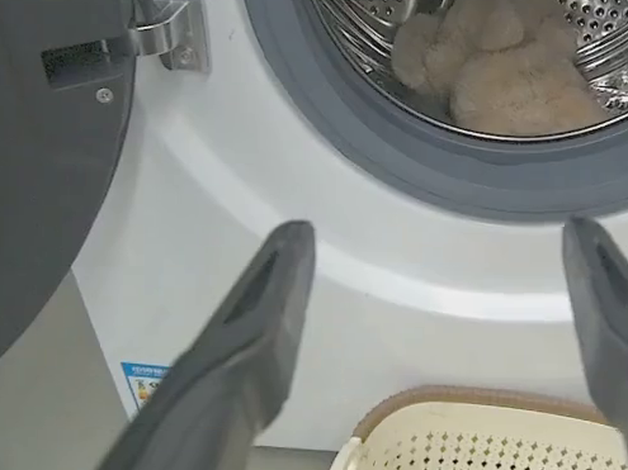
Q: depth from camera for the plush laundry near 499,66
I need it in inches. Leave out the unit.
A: 22.4
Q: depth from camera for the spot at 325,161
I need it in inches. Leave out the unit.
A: 16.2
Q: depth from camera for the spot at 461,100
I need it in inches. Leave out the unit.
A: 23.4
